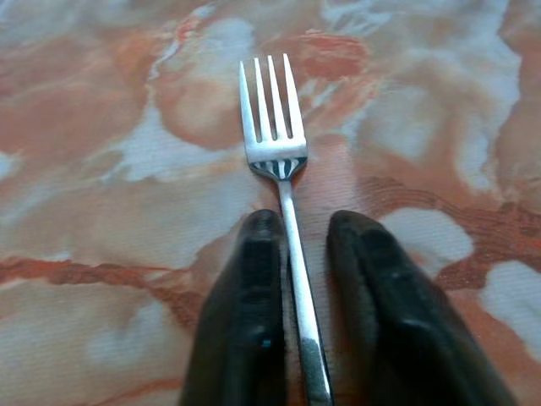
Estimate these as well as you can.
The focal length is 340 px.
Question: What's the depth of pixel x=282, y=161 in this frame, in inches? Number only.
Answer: 4.9

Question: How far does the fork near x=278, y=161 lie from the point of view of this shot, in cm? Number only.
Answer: 12.6

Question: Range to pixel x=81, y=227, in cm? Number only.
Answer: 12.4

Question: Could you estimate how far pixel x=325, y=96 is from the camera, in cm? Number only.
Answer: 15.3

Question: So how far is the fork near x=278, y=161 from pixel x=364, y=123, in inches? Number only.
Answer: 1.7

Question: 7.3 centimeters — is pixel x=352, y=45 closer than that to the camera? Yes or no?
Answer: No

